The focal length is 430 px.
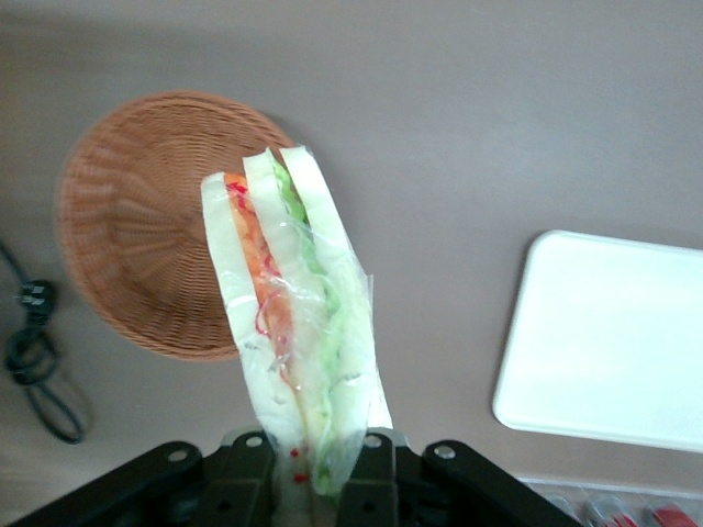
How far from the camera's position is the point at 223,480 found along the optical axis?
94 mm

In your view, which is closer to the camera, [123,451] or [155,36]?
[155,36]

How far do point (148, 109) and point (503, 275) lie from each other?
43.9 cm

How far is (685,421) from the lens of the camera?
566mm

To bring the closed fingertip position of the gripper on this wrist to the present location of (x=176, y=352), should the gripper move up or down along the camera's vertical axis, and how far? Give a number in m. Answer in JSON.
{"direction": "down", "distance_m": 0.045}

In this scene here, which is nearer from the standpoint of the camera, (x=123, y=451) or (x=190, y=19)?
(x=190, y=19)

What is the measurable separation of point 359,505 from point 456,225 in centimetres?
45.2

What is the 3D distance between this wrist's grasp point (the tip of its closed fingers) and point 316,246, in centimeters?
6.2

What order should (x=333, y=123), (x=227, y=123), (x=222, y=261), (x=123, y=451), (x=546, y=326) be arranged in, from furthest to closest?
(x=123, y=451) → (x=546, y=326) → (x=333, y=123) → (x=227, y=123) → (x=222, y=261)

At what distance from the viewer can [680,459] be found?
1.907ft

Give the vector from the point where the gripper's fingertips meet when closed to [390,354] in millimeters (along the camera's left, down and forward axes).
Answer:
(-58, 56, 383)

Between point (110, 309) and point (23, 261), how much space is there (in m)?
0.14

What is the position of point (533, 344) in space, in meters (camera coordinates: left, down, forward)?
(-0.227, 0.095, 0.539)

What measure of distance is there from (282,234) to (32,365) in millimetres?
559

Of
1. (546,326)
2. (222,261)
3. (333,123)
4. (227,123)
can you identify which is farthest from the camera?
(546,326)

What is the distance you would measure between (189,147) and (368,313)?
418mm

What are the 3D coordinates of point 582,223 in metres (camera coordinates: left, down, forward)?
(-0.273, -0.055, 0.507)

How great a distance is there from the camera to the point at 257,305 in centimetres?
14.1

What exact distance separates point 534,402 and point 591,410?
0.08 m

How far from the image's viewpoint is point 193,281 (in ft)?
1.69

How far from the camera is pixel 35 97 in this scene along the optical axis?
0.48 metres

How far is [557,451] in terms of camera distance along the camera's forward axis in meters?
0.58

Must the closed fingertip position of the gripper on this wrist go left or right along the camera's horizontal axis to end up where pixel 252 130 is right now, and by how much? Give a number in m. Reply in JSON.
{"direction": "left", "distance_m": 0.093}

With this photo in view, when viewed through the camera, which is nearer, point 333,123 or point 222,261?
point 222,261

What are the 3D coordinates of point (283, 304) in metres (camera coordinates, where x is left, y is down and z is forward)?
(0.023, 0.012, 0.140)

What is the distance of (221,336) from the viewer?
19.94 inches

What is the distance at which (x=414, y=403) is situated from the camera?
0.56 m
